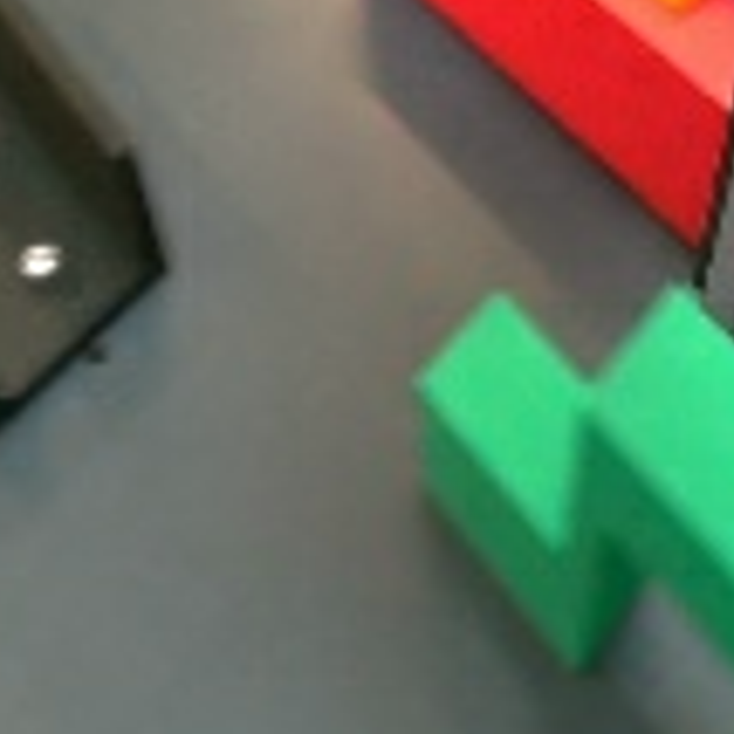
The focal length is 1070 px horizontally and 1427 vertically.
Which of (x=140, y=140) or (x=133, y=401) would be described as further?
(x=140, y=140)

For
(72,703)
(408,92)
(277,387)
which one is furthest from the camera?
(408,92)

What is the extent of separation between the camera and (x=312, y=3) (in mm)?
394

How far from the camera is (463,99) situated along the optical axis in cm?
37.1

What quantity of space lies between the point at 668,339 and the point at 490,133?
0.16 m

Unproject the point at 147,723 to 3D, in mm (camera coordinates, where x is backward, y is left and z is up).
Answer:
(-296, 58, -71)

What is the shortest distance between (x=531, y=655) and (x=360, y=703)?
47 millimetres

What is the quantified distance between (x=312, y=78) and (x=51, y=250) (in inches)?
3.95

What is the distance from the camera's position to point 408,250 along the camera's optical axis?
0.35 metres

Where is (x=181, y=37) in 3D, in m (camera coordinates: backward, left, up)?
(-0.393, 0.068, 0.091)

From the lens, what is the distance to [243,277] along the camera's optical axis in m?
0.35

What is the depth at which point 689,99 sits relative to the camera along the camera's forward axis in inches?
11.87

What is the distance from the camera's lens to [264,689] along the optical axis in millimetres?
297

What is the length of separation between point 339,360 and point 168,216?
0.07m

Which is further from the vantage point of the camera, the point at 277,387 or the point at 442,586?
the point at 277,387

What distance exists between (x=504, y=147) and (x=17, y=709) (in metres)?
0.20

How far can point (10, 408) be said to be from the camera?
13.05 inches

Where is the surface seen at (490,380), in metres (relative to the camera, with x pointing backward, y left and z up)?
(-0.275, -0.032, -0.002)

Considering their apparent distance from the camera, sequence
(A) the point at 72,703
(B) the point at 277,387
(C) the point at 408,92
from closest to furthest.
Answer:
(A) the point at 72,703 < (B) the point at 277,387 < (C) the point at 408,92

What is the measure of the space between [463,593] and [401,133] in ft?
0.41

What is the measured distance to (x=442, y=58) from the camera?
37.8cm

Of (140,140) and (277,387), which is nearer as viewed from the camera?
(277,387)

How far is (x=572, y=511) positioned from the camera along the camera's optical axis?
0.24 m
